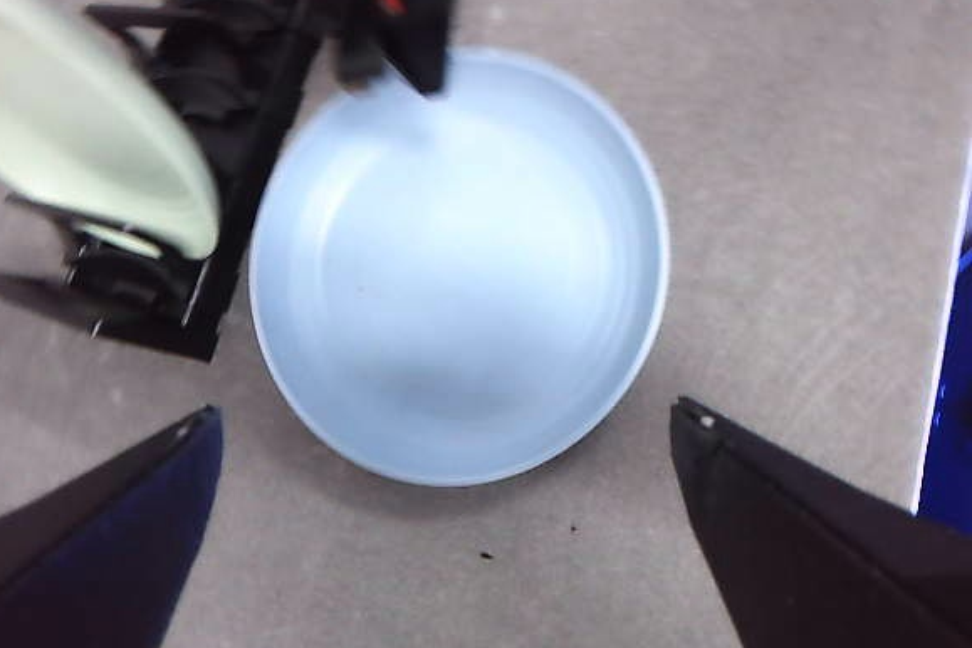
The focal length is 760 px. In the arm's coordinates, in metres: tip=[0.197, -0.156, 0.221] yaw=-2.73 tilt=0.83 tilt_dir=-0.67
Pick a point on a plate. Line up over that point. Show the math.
Plate: pixel (459, 272)
Where the gripper would land: (686, 497)
Gap right in the picture ≈ -0.093 m
Gap up in the picture ≈ 0.108 m
Picture right, in the arm's axes = (cos(yaw), sin(yaw)) = (cos(-2.73), sin(-2.73)) = (-0.916, -0.400)
Picture up, in the arm's axes = (-sin(yaw), cos(yaw)) = (0.400, -0.916)
Move = gap right * picture right + gap up * picture up = -0.093 * (-0.916, -0.400) + 0.108 * (0.400, -0.916) = (0.128, -0.062) m
New position = tip + move = (0.197, -0.156) + (0.128, -0.062) = (0.325, -0.218) m
Distance to move = sqrt(0.128^2 + (-0.062)^2) = 0.142 m
Lined up already (within 0.02 m)? 0.142 >= 0.02, so no
